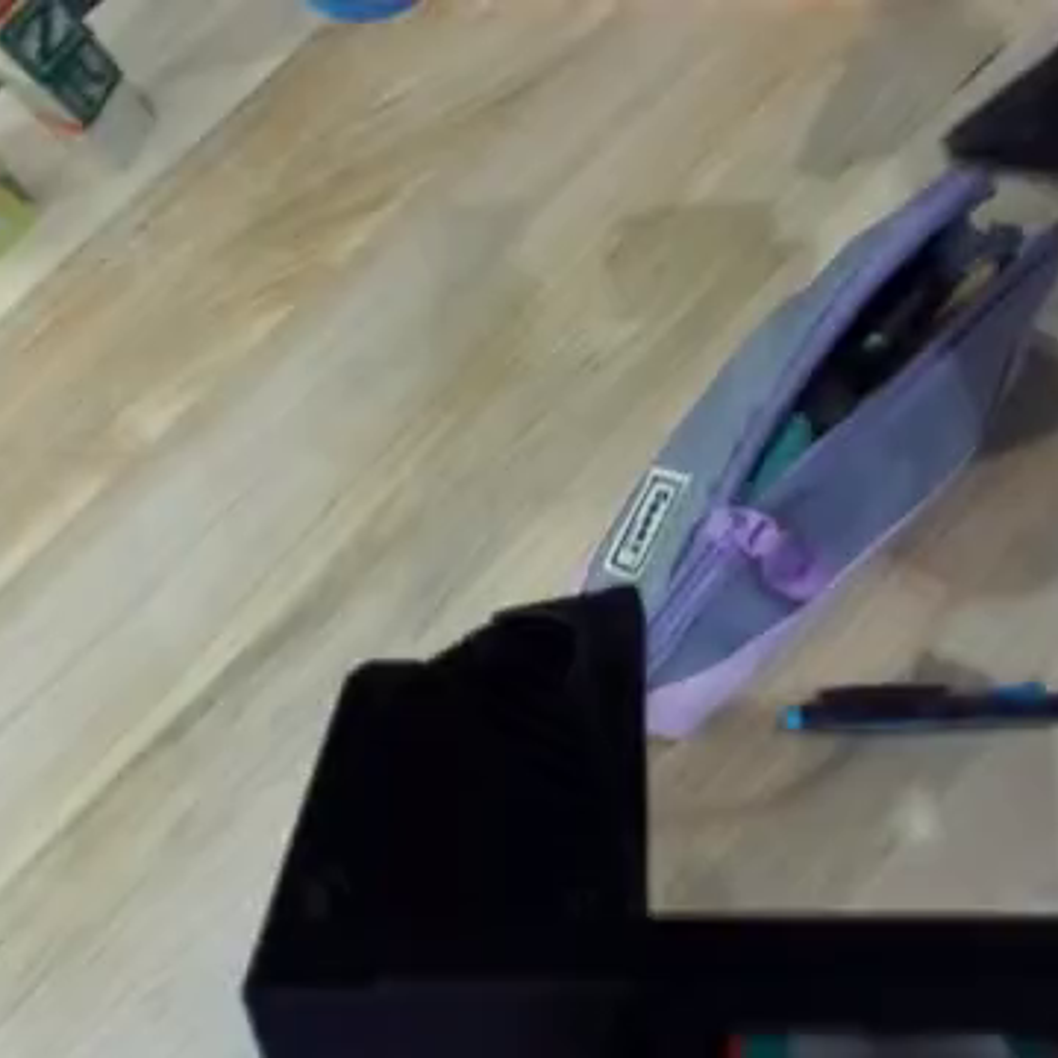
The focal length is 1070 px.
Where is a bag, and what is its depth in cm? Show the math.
Pixel: (833, 427)
Edges: (734, 356), (900, 526)
Span in the image = sqrt((900 - 734)^2 + (526 - 356)^2) = 238 px
Actual span ≈ 8.2 cm
Depth = focal length * actual span / span in the image = 1070 * 8.2 / 238 = 36.9 cm
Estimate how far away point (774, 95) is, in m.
0.45
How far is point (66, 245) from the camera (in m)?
0.46
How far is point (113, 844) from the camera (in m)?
0.40
